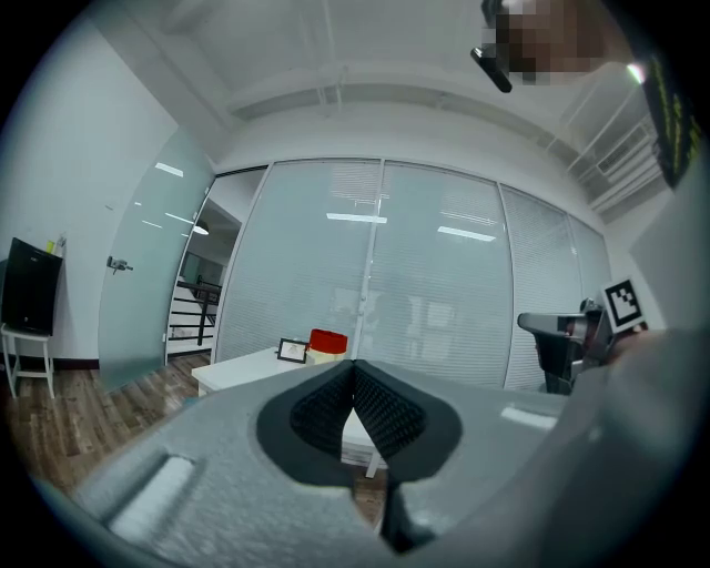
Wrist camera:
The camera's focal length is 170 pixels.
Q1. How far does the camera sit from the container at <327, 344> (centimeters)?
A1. approx. 70.2 cm

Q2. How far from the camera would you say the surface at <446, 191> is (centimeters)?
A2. approx. 115.7 cm

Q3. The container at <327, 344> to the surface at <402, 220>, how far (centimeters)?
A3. approx. 96.3 cm

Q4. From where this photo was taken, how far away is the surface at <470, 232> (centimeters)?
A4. approx. 108.0 cm

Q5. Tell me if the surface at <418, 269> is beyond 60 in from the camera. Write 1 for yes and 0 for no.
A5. 0

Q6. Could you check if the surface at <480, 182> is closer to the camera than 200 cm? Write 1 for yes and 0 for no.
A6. 1

